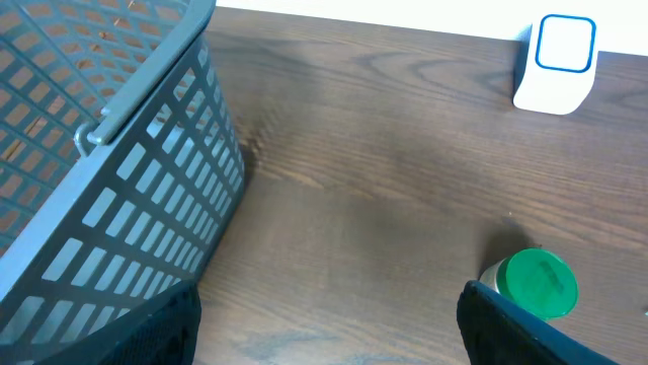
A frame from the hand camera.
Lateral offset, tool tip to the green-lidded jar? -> Right: 20.1cm.
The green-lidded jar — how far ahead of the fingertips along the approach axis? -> 17.5cm.
